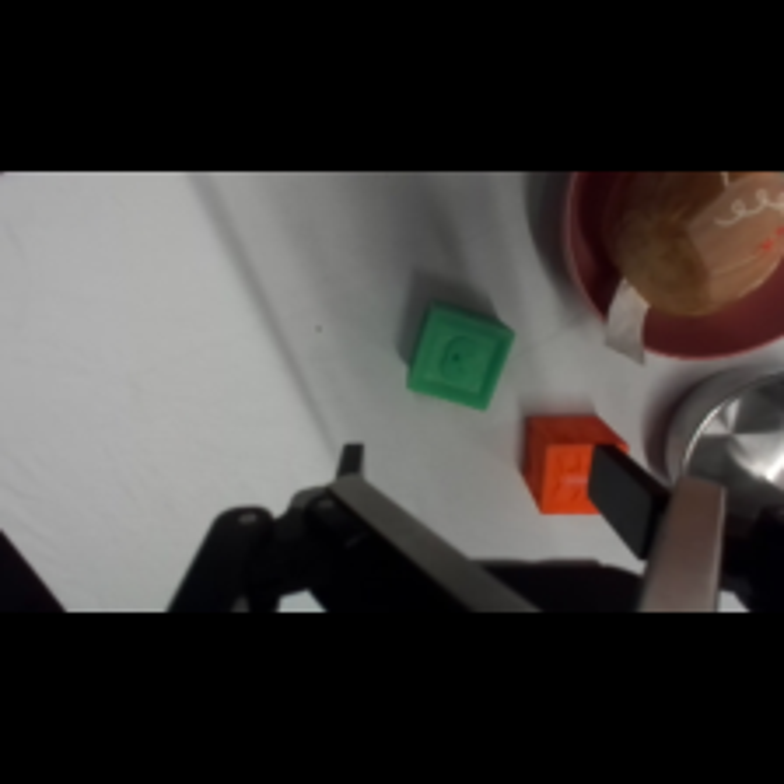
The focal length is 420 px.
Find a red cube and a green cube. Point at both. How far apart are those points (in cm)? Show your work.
Red cube: pixel (565, 460), depth: about 29.2 cm
Green cube: pixel (460, 355), depth: about 27.6 cm
Gap in the image plane: about 10.3 cm
Depth gap = 29.2 - 27.6 = 1.6 cm
Straight-line distance = sqrt(gap in the image plane^2 + depth gap^2) = sqrt(10.3^2 + 1.6^2) = 10.4 cm
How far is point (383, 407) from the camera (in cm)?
34.0
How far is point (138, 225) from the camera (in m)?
0.305
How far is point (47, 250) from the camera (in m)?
0.313
